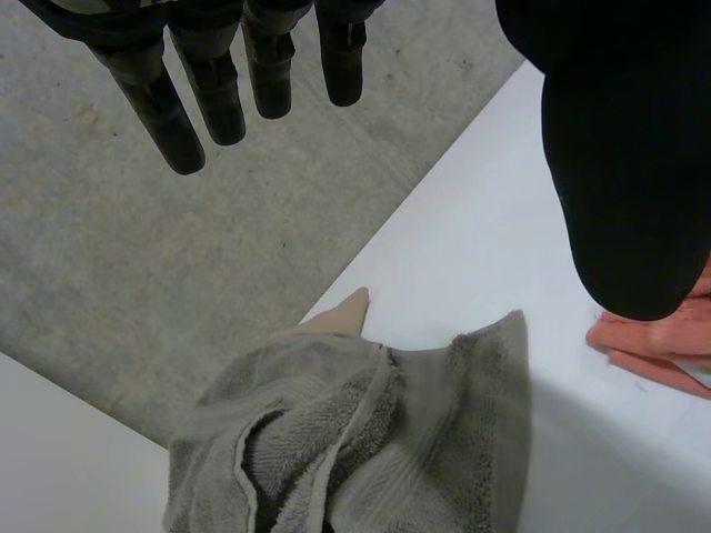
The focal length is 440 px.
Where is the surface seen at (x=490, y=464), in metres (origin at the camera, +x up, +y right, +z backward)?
(-0.109, 0.075, -0.242)

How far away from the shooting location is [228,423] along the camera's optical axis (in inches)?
16.07

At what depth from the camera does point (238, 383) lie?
42.9 centimetres

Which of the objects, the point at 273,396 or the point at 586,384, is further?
the point at 273,396

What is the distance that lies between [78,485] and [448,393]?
47.8cm

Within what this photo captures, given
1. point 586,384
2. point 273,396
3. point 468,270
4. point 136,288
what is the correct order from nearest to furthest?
point 586,384 → point 273,396 → point 468,270 → point 136,288

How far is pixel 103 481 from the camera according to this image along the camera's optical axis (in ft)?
1.767

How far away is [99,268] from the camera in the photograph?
0.611 meters

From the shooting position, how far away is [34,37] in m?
0.544

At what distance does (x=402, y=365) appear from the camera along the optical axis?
1.114 ft

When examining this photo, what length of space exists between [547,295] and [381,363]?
0.431 ft

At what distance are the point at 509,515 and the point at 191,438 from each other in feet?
1.008

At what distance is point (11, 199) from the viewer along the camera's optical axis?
56.6cm

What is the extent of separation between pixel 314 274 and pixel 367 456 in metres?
0.474

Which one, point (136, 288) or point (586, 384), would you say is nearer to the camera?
point (586, 384)

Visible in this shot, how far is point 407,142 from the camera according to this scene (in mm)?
711

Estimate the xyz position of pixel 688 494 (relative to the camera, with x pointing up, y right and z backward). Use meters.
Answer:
(-0.093, 0.137, -0.179)

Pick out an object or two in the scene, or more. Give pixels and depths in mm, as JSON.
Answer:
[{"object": "crumpled grey towel", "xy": [367, 444], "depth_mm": 248}]
